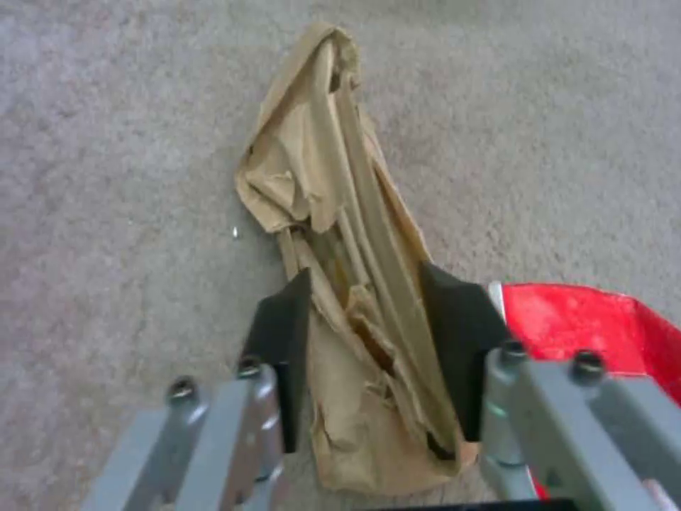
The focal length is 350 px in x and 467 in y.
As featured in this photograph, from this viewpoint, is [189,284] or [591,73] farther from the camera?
[591,73]

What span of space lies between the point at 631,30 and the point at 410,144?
0.974ft

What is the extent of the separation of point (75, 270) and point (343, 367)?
0.127 meters

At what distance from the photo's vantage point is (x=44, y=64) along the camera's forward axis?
0.630ft

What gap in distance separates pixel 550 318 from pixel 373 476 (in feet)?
0.343

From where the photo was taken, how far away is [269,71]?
225 millimetres

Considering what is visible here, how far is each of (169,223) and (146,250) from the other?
15mm

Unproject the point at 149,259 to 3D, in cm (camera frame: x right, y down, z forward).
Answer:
(-9.2, 0.3, 16.7)

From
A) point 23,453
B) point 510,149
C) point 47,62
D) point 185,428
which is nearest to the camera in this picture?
point 185,428

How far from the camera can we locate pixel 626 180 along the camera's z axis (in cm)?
26.5

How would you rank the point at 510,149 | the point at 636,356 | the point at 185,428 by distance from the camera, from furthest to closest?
1. the point at 510,149
2. the point at 636,356
3. the point at 185,428

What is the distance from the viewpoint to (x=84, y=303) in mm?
154

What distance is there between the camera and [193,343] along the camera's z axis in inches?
6.23

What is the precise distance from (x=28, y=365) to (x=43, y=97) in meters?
0.110

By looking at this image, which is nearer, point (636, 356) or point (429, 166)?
point (636, 356)

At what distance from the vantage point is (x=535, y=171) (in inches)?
9.67

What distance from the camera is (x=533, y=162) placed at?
0.249 meters

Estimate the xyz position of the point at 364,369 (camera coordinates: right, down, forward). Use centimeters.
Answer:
(1.0, 3.7, 14.8)

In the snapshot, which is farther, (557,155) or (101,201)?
(557,155)

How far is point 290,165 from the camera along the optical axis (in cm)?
14.2

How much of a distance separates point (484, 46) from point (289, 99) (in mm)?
213

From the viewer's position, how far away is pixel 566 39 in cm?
31.5

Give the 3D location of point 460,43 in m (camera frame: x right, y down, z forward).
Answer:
(0.096, -0.125, 0.278)
